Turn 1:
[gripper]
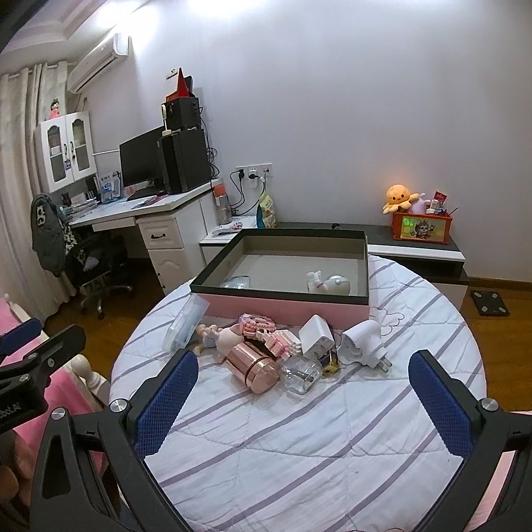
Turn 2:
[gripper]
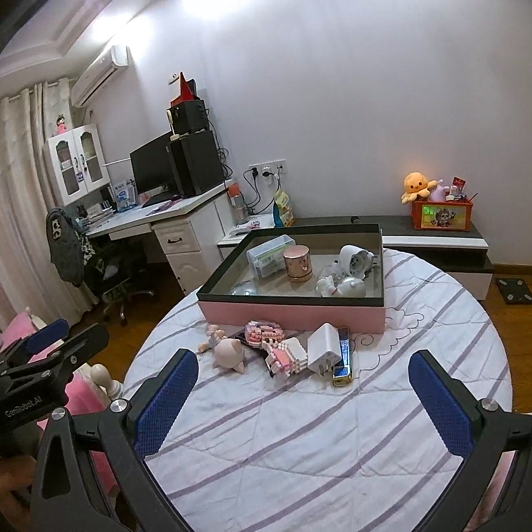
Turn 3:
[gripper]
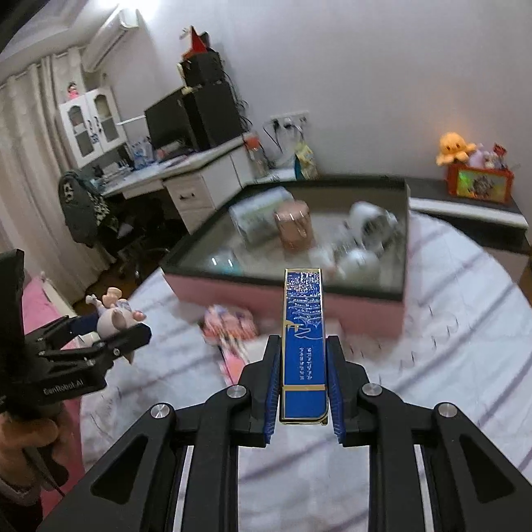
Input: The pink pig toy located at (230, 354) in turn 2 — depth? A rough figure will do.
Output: 30 centimeters
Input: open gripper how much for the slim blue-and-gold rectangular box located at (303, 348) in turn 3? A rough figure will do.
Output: 2 centimeters
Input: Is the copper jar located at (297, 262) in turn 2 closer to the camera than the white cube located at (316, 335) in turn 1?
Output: no
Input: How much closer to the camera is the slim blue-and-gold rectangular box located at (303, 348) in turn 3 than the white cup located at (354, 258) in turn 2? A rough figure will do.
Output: 31 centimeters
